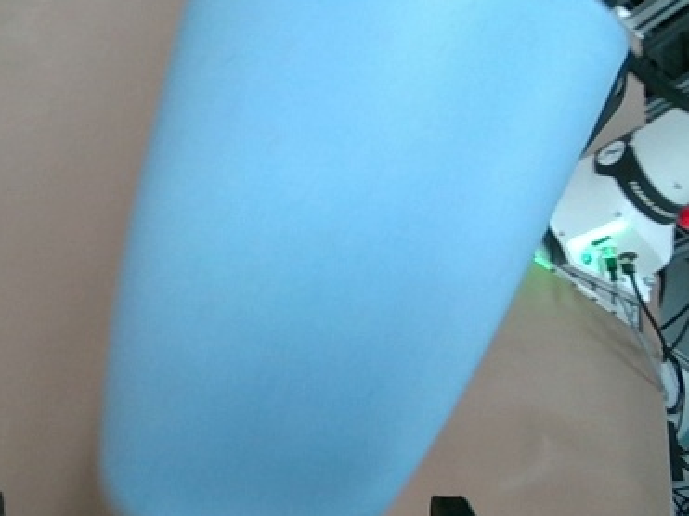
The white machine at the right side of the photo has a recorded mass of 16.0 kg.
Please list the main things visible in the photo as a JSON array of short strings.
["large light blue tapered object", "brown work surface", "white robot base", "black cables", "black gripper tips"]

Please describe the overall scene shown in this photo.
A smooth, light blue tapered object fills much of the view, close to the camera and above a plain brown surface. At the right stands a white robot base with a green glow and cables attached. Small black gripper tips are visible along the lower edge.

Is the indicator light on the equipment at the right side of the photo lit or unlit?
Lit

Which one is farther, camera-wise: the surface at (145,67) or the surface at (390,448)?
surface at (145,67)

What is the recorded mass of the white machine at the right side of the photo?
16.0 kg

